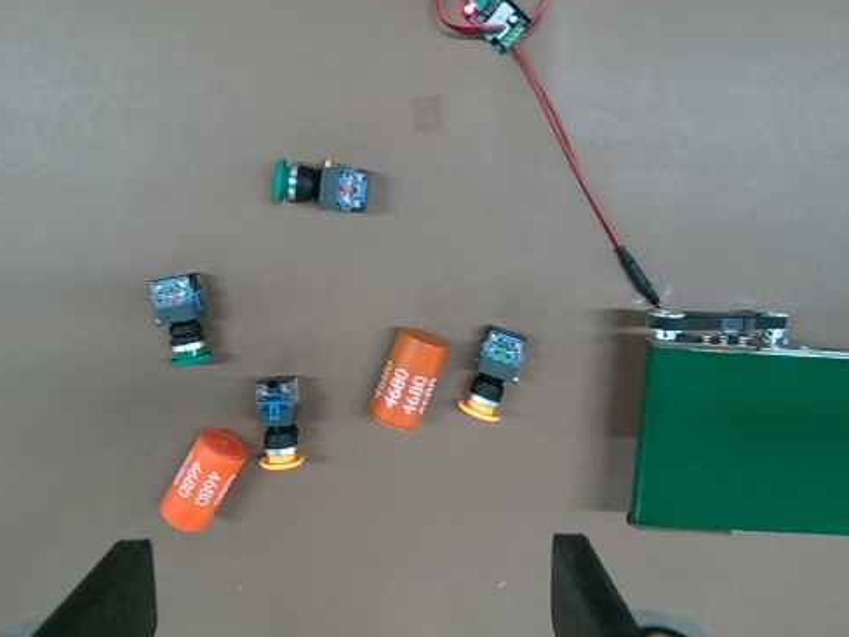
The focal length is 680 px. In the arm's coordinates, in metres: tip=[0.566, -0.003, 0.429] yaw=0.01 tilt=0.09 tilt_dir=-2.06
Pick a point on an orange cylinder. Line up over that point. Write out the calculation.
Orange cylinder: pixel (420, 354)
Where the gripper would land: (410, 284)
Gap right in the image ≈ 0.008 m
Gap up in the image ≈ -0.052 m
Image right, in the arm's axes = (cos(yaw), sin(yaw)) = (cos(0.01), sin(0.01)) = (1.000, 0.010)
Image up, in the arm's axes = (-sin(yaw), cos(yaw)) = (-0.010, 1.000)
Move = gap right × image right + gap up × image up = 0.008 × (1.000, 0.010) + (-0.052) × (-0.010, 1.000) = (0.009, -0.052) m
New position = tip + move = (0.566, -0.003) + (0.009, -0.052) = (0.575, -0.055) m
Length of the move = √(0.009² + (-0.052)²) = 0.053 m
Lined up to begin with (within 0.02 m)? 0.053 ≥ 0.02, so no
